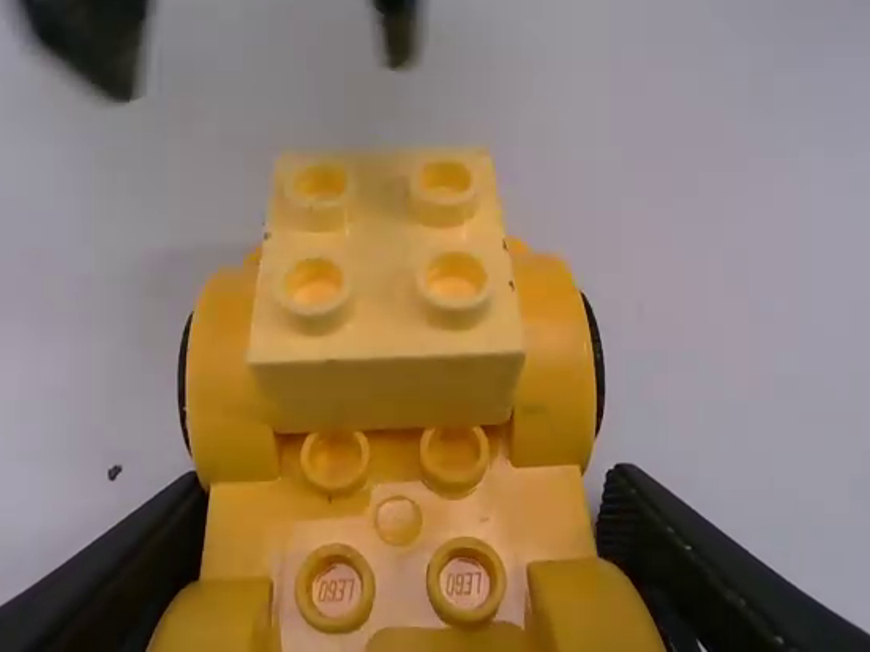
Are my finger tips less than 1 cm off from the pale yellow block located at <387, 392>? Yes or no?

no

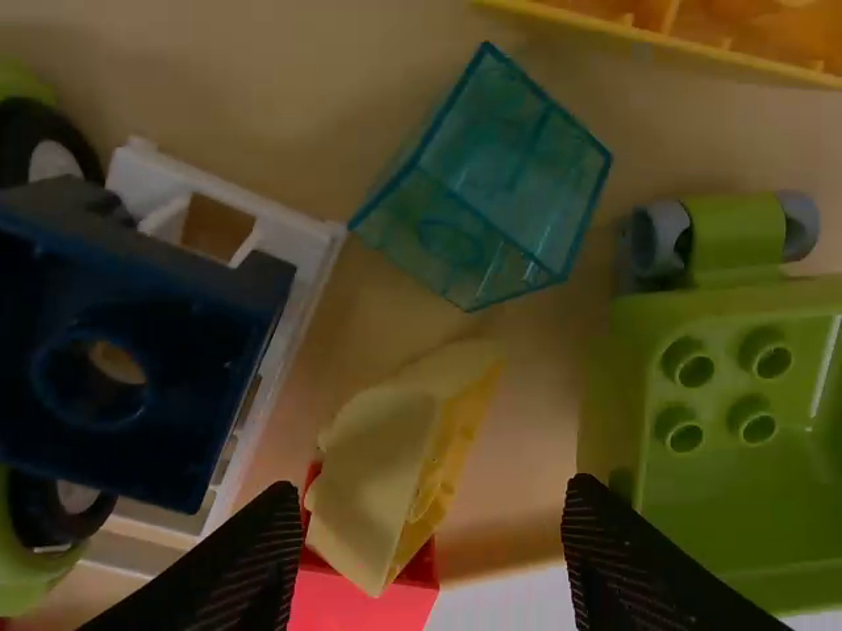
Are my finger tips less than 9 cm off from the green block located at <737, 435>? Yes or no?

yes

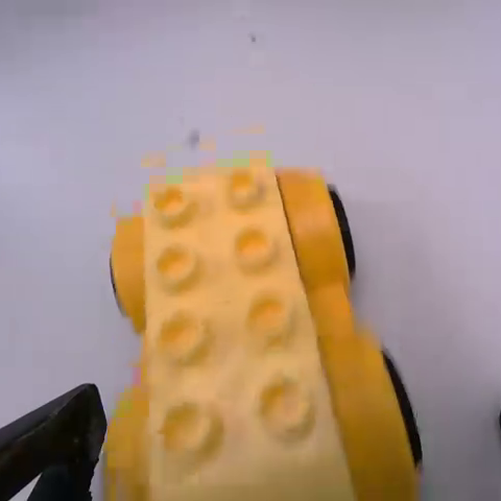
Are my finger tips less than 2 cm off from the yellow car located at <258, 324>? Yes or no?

no

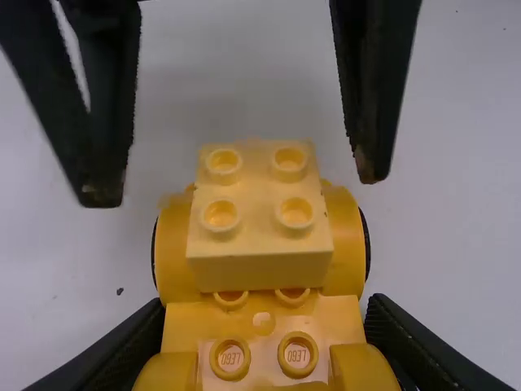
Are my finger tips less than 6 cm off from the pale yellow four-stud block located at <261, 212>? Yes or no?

yes

